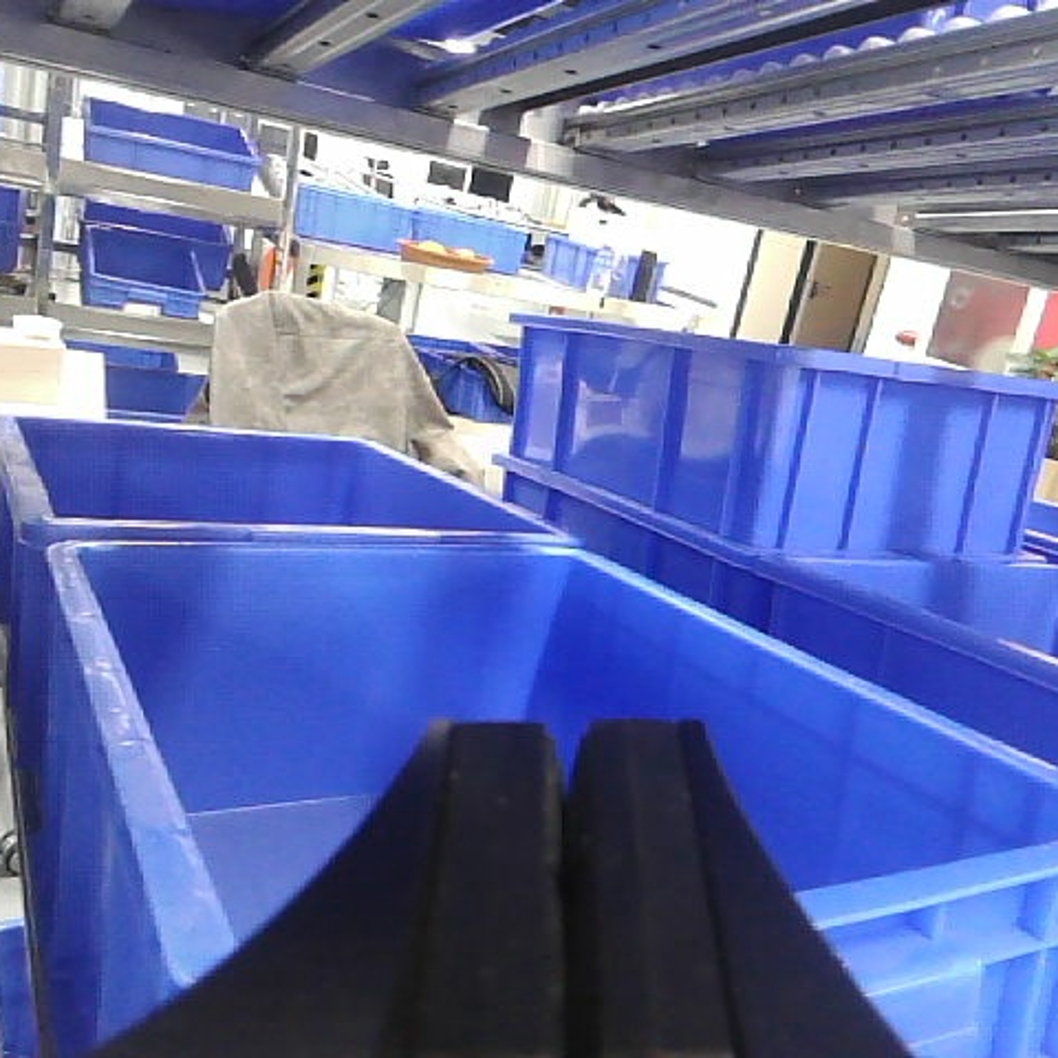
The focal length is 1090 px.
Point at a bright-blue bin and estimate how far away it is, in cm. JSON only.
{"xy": [772, 446], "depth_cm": 83.4}
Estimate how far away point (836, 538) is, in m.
0.885
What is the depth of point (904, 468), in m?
0.908
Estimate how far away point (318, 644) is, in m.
0.660
